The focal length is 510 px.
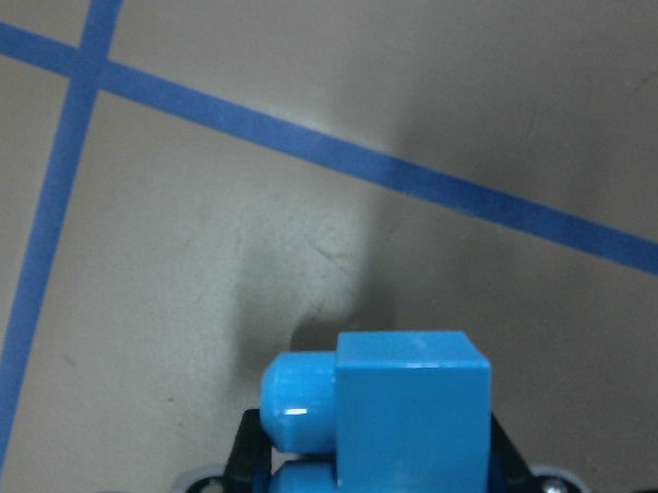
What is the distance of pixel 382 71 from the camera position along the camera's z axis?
162 mm

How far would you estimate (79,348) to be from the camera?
6.88 inches

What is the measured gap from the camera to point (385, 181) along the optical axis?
0.540 ft

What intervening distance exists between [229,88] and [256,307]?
7.2 cm

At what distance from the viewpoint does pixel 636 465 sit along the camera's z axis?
16.8 cm

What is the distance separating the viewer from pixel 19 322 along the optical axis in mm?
175

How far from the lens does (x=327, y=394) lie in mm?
137

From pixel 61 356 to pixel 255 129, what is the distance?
0.10m

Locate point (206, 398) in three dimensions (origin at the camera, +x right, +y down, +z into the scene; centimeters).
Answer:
(-4.2, 5.2, 17.4)

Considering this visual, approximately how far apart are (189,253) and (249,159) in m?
0.04

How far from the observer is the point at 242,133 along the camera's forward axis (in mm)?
166

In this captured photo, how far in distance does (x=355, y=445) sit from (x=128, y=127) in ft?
0.40

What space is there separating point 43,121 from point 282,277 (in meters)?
0.10

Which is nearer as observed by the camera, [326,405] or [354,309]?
[326,405]

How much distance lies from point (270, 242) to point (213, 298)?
0.089 ft

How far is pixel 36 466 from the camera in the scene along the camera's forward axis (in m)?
0.18

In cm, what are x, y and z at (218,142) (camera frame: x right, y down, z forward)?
(-3.6, -3.4, 16.7)

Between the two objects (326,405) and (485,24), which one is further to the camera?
(485,24)

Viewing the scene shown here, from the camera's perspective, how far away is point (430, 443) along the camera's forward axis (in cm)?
12.5

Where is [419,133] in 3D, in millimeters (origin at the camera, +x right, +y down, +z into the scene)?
(29, -36, 163)
